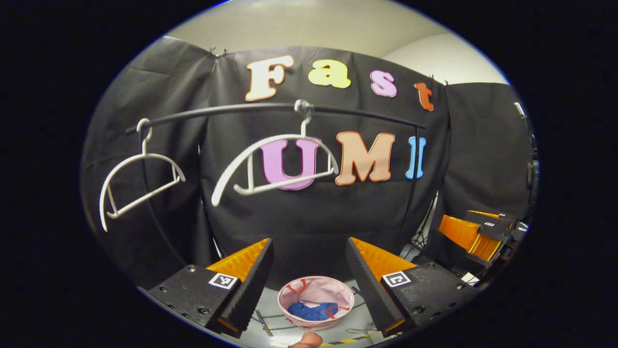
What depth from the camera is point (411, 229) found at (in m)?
0.796

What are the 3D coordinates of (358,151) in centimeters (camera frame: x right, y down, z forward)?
(24.4, -14.5, 72.8)

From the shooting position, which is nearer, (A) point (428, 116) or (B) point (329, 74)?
(B) point (329, 74)

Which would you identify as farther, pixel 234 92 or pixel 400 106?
pixel 400 106

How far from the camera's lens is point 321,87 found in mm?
644

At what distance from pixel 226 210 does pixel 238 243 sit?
24.7cm

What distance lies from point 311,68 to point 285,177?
0.670 metres

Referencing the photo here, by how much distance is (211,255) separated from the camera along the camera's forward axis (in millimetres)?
658

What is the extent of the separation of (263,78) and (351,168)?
69.6cm

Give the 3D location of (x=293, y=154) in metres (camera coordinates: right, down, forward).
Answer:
(-0.073, -0.123, 0.737)

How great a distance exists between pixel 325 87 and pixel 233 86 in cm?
48.2

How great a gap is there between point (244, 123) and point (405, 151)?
0.880 m

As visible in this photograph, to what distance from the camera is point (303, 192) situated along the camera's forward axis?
2.506 feet

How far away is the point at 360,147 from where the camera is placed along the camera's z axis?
724 mm

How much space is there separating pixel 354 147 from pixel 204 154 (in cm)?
75.9

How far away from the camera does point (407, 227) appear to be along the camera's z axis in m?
0.786

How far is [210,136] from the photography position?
2.101 ft

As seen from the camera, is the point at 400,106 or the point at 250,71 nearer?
the point at 250,71

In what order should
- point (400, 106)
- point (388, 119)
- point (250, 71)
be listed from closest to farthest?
point (388, 119), point (250, 71), point (400, 106)

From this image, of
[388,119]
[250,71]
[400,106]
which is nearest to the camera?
[388,119]

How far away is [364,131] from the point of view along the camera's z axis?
28.22 inches

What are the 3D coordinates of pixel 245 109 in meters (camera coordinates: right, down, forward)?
(-0.118, -0.144, 0.248)

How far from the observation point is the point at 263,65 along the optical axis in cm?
58.6
